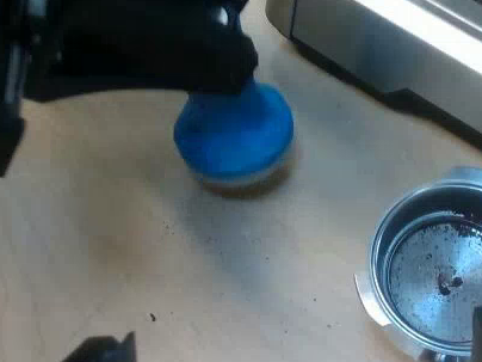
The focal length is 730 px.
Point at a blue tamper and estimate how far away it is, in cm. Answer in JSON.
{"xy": [234, 137], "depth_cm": 29.7}
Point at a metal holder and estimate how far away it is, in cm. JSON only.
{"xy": [459, 269], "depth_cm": 25.5}
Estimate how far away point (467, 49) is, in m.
0.291
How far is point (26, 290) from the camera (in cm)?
31.0
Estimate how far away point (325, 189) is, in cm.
32.5
